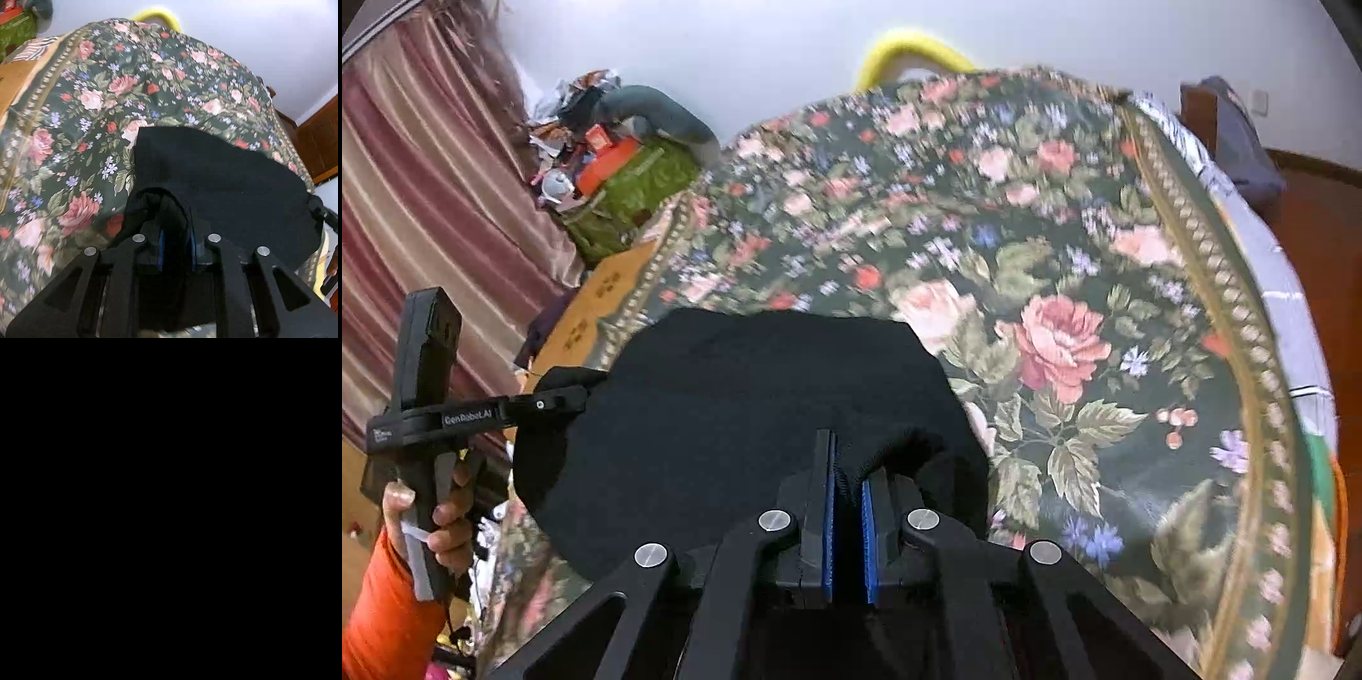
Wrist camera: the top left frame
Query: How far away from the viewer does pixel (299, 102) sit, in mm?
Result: 1418 mm
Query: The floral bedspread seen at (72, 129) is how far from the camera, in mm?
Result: 242 mm
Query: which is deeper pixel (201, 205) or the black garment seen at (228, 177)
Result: The black garment seen at (228, 177)
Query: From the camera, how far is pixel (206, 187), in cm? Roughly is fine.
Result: 15 cm
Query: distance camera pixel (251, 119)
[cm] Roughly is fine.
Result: 29 cm
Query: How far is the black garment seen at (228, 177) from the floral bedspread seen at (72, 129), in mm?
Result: 262 mm
